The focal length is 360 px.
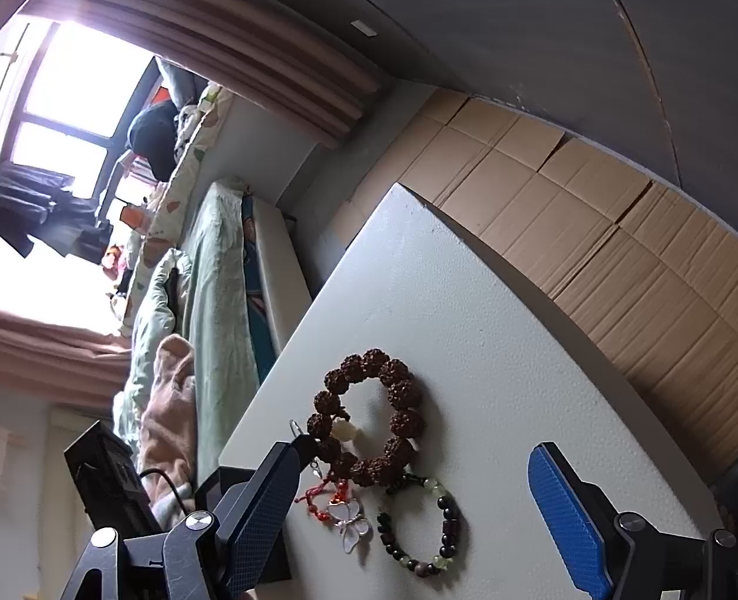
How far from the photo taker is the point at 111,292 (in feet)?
6.87

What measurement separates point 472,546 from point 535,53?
2.374ft

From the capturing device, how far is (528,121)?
798 mm

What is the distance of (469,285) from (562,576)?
16.6cm

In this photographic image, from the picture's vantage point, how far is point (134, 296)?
1.75 m

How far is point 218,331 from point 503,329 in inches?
26.36

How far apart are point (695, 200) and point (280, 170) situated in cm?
166.1

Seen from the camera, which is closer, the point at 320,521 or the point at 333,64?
the point at 320,521

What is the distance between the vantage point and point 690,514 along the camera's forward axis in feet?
0.26

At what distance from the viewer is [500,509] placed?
14.7 centimetres

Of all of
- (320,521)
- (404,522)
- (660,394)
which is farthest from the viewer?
(660,394)

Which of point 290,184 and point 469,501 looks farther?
point 290,184

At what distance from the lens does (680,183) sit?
44.3 centimetres

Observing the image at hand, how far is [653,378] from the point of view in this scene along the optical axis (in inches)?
16.64

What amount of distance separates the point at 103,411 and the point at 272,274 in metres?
1.93

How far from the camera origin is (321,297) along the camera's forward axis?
348 millimetres

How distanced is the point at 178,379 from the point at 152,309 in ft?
1.22

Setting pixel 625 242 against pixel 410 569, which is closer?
pixel 410 569

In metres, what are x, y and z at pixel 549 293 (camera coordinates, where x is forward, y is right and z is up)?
(0.623, 0.336, 0.019)

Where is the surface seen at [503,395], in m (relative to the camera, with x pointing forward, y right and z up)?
(0.169, 0.067, -0.047)

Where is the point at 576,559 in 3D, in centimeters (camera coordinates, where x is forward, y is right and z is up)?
(6.1, 5.0, -6.2)

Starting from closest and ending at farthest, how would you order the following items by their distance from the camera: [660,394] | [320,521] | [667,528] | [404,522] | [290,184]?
[667,528] → [404,522] → [320,521] → [660,394] → [290,184]

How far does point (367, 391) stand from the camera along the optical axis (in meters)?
0.26
